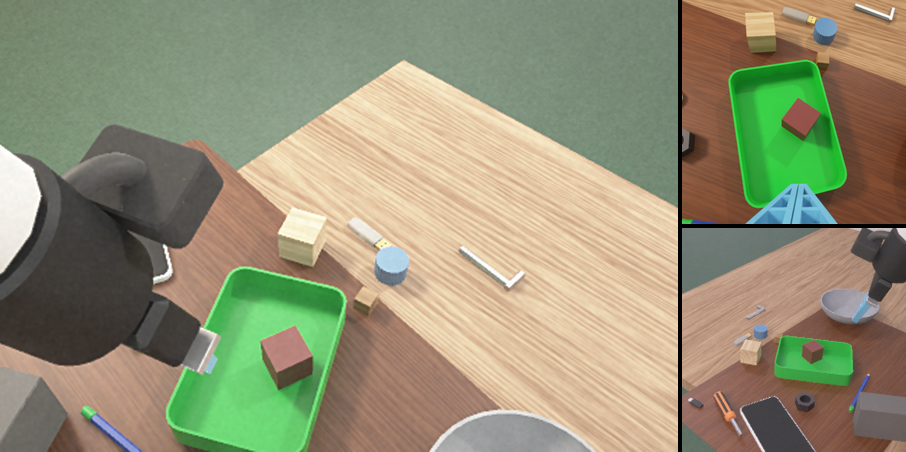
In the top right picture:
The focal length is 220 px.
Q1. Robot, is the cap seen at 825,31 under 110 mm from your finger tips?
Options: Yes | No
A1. No

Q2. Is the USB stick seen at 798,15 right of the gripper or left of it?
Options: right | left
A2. left

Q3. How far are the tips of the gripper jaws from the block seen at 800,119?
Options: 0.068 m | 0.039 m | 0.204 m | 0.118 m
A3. 0.118 m

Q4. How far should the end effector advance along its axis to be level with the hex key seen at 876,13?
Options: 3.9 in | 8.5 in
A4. 8.5 in

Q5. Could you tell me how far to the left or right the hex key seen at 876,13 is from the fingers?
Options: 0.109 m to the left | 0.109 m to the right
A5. 0.109 m to the right

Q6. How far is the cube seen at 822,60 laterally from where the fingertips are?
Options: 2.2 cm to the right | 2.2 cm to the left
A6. 2.2 cm to the right

